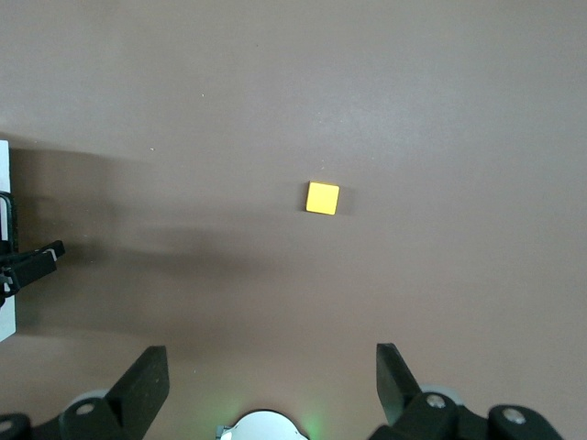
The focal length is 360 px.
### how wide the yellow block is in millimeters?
49 millimeters.

